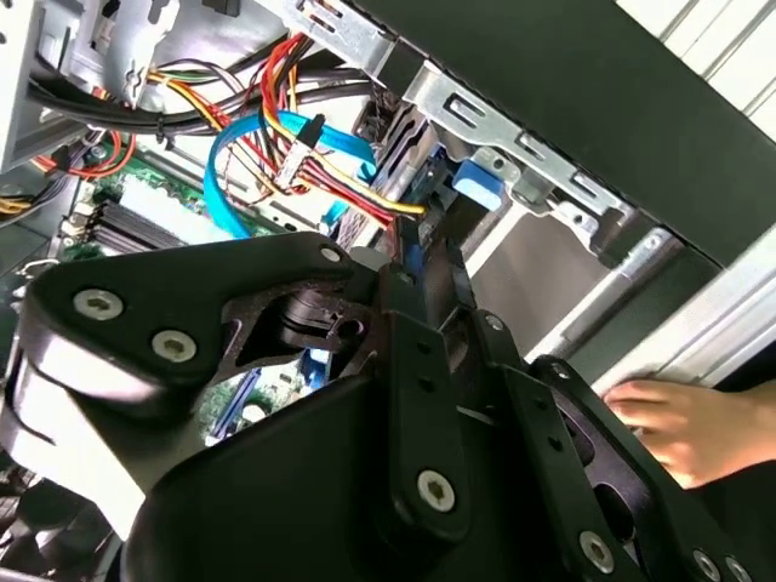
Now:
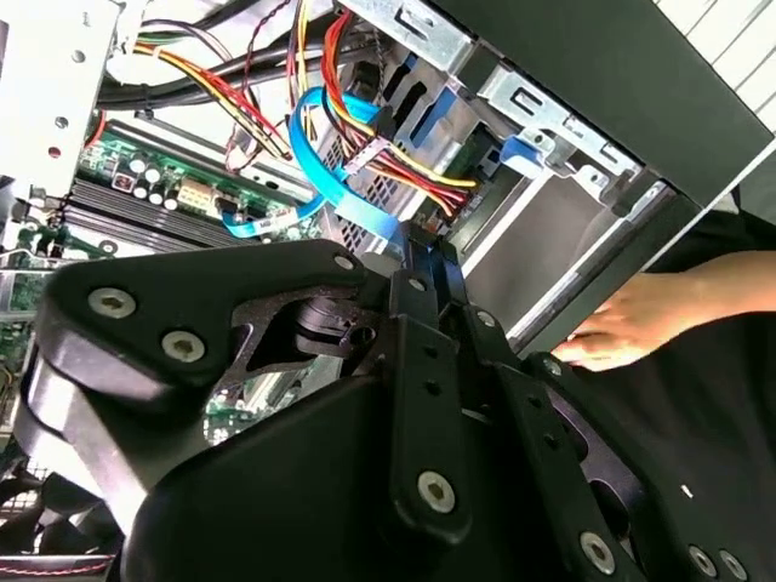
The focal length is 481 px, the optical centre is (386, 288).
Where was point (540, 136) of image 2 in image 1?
[499, 160]
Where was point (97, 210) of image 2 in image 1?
[124, 232]
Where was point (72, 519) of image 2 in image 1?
[38, 538]
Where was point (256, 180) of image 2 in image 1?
[275, 220]
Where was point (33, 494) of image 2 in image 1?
[15, 501]
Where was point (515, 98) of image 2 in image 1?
[450, 106]
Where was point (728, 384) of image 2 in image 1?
out of view
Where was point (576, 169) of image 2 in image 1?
[555, 206]
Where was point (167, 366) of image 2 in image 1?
on the gripper
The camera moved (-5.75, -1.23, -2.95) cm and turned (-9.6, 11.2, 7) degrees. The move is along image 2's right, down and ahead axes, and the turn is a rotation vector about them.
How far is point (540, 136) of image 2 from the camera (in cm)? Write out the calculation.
Same point in image 1: (499, 160)
Lens distortion: small
With the camera's turn undone = (499, 160) rotated by (9.6, -11.2, -7) degrees = (385, 65)
Shift in x = 385 − 540 = -155 px
Pixels from centre = 385 − 386 = -1 px
Depth = (focal length × move right − pixels from centre × move ahead) / shift = (481 × (-5.75) − (-1) × (-2.95)) / (-155) = (-2765.75 − 2.95) / (-155) = -2768.7 / (-155) = 17.9 cm
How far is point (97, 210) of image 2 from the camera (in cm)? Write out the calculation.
Same point in image 1: (124, 232)
Lens distortion: small
With the camera's turn undone = (124, 232) rotated by (9.6, -11.2, -7) degrees = (-37, 178)
Shift in x = -37 − 97 = -134 px
Pixels from centre = -37 − 386 = -423 px
Depth = (focal length × move right − pixels from centre × move ahead) / shift = (481 × (-5.75) − (-423) × (-2.95)) / (-134) = (-2765.75 − 1247.85) / (-134) = -4013.6 / (-134) = 30.0 cm
